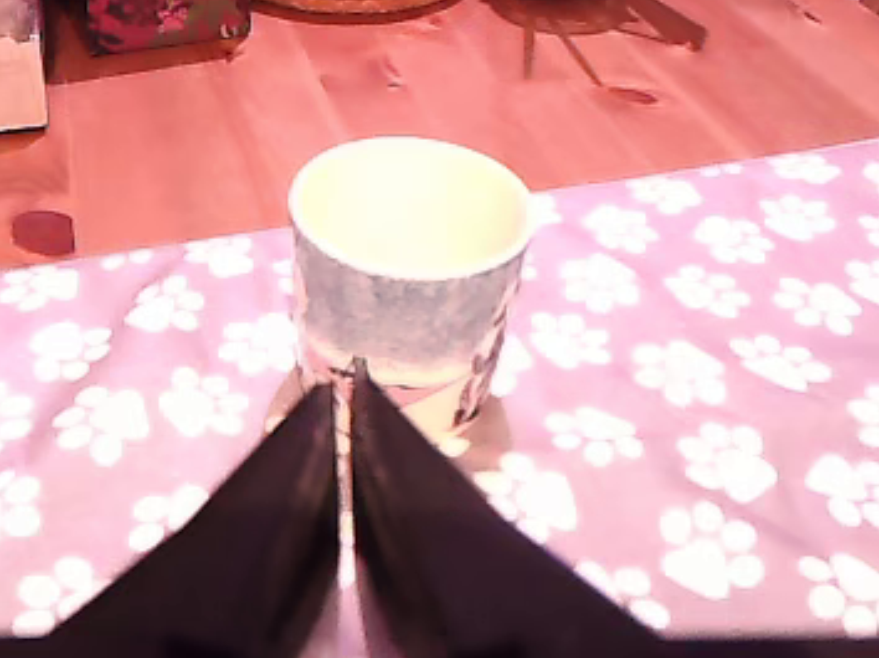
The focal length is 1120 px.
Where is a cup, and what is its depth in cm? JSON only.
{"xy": [413, 227], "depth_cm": 42.0}
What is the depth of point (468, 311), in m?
0.35
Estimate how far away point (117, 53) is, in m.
0.63
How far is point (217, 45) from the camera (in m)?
0.65
